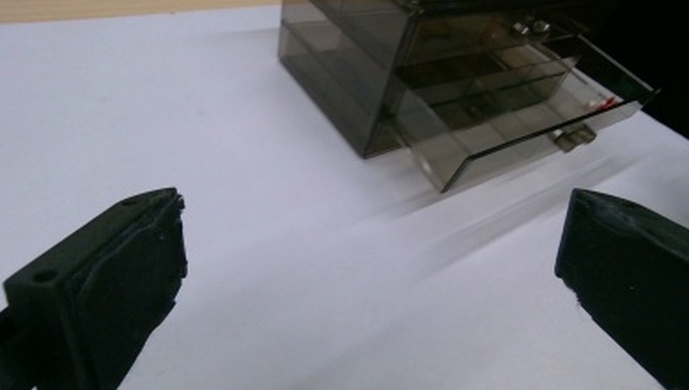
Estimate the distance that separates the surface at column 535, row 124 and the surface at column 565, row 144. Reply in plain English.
approx 3.8 in

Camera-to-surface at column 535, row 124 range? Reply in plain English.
That's 13.5 in.

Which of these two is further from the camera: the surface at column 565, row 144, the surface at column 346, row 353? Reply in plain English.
My answer is the surface at column 565, row 144.

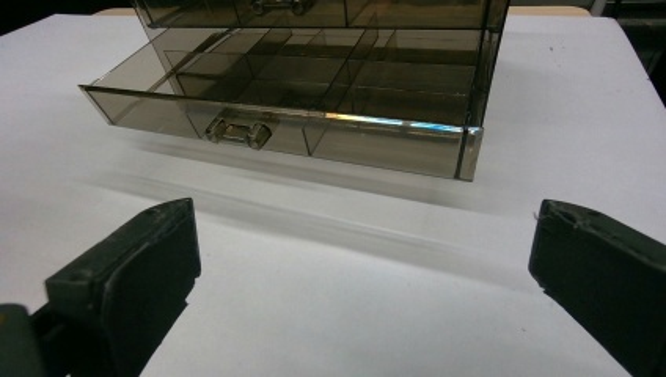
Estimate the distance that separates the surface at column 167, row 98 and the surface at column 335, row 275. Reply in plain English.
approx 5.3 in

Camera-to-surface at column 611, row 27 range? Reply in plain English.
That's 13.4 in.

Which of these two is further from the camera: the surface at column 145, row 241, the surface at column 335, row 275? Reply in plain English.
My answer is the surface at column 335, row 275.

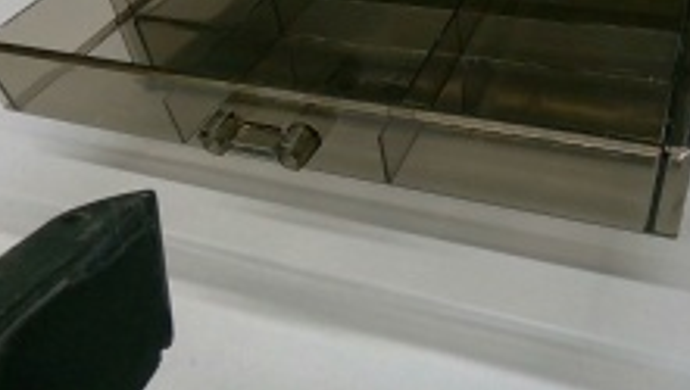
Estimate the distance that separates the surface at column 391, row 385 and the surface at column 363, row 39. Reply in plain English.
approx 4.9 in

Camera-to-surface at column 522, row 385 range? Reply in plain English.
That's 7.2 in.

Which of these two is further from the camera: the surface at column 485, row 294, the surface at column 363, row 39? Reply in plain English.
My answer is the surface at column 363, row 39.

